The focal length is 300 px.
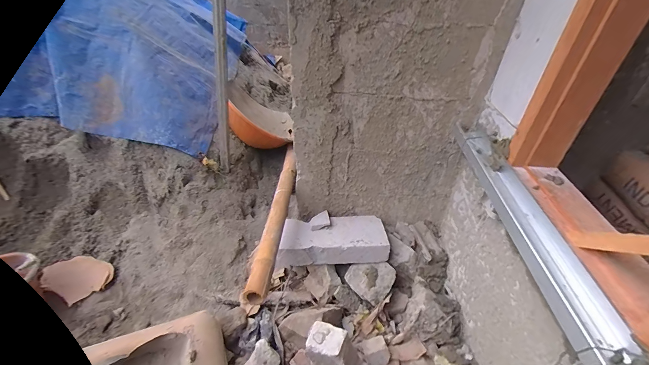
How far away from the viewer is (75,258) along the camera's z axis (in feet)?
3.57

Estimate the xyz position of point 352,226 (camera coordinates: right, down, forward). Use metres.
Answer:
(0.101, 0.163, 1.083)

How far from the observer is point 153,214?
3.682 ft

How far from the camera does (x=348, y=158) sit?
1.04 metres

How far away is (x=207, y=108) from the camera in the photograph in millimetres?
1151

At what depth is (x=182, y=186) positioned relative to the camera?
3.468 feet

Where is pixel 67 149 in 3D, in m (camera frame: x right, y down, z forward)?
(-0.977, -0.126, 1.122)

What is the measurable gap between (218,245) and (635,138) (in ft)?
4.56

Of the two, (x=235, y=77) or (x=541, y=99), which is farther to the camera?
(x=235, y=77)

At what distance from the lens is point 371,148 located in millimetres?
1010

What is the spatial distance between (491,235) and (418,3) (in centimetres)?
63.5

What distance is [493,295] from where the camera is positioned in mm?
772

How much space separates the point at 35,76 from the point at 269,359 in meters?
1.22

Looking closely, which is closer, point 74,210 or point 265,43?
point 74,210

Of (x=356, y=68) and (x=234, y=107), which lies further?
(x=234, y=107)

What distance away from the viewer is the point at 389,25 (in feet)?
2.55

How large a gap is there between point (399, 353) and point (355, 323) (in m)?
0.15

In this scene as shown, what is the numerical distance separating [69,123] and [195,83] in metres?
0.46

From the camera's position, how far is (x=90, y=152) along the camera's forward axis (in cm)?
110.6

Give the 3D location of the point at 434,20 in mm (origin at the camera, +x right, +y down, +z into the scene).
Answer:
(285, -420, 765)

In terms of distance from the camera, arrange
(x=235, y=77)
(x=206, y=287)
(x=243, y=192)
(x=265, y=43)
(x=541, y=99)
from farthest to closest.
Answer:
(x=265, y=43), (x=235, y=77), (x=243, y=192), (x=206, y=287), (x=541, y=99)

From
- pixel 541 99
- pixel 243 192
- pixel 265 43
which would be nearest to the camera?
pixel 541 99

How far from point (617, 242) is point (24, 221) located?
1.75 metres
